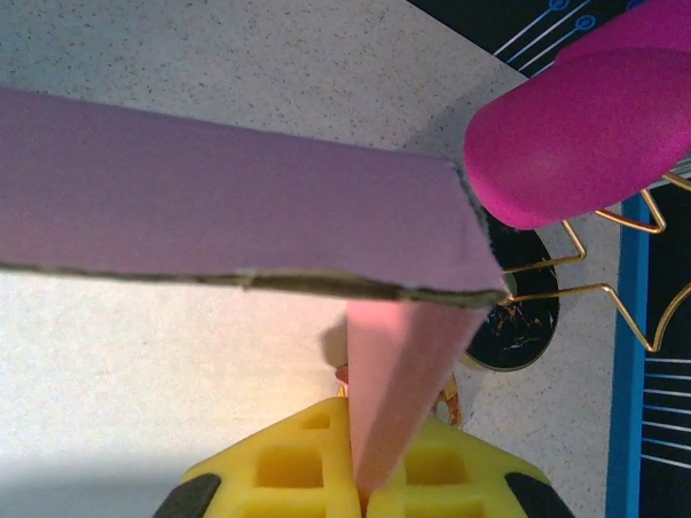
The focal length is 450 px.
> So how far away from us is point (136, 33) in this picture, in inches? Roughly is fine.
13 inches.
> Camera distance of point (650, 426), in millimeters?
502 millimeters.
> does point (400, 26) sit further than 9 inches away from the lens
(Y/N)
Y.
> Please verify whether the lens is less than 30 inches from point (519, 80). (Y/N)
Y.
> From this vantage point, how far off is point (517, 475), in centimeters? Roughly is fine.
6 centimeters.
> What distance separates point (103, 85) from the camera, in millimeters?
314 millimeters.
